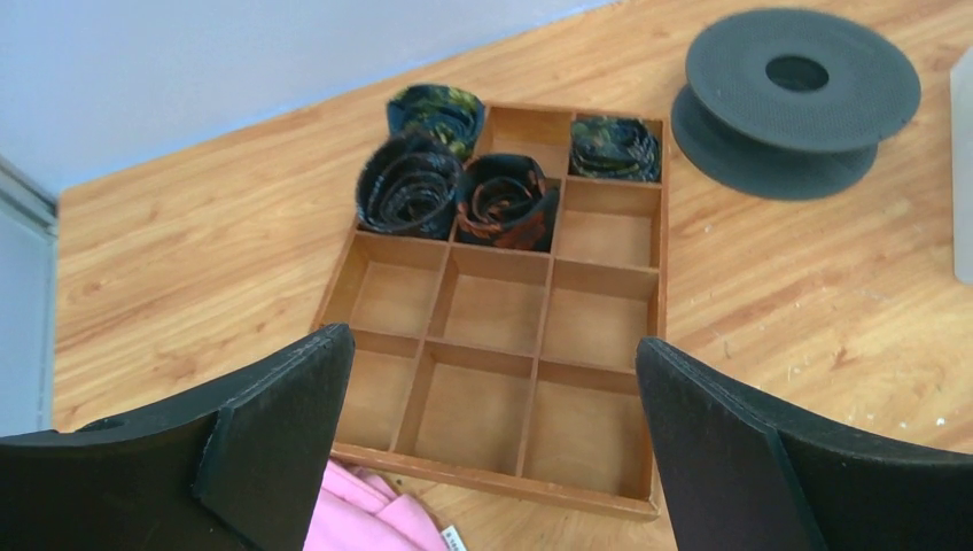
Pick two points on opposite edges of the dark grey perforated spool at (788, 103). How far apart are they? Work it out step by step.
Physical size ≈ 17.5 cm
Endpoints: (688, 75), (894, 133)
Size in the image = √((894 − 688)² + (133 − 75)²) = 214 px
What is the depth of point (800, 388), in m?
0.372
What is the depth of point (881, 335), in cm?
38.8
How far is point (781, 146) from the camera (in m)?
0.409
